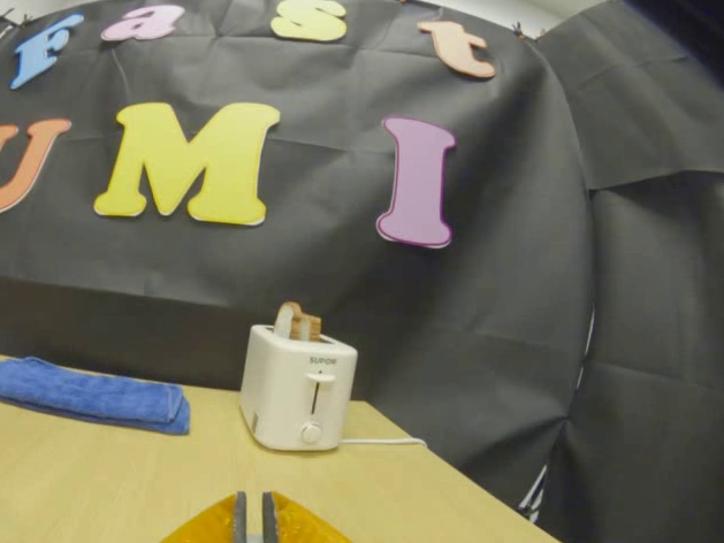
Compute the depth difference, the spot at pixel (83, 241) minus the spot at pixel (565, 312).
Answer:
approximately -0.191 meters
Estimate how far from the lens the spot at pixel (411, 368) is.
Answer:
approximately 0.709 meters
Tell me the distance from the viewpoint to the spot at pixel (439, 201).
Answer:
approximately 0.720 meters
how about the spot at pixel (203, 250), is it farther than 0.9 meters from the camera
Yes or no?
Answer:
no
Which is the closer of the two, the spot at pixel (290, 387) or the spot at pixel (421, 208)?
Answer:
the spot at pixel (290, 387)
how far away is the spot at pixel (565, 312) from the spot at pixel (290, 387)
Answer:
approximately 0.647 meters
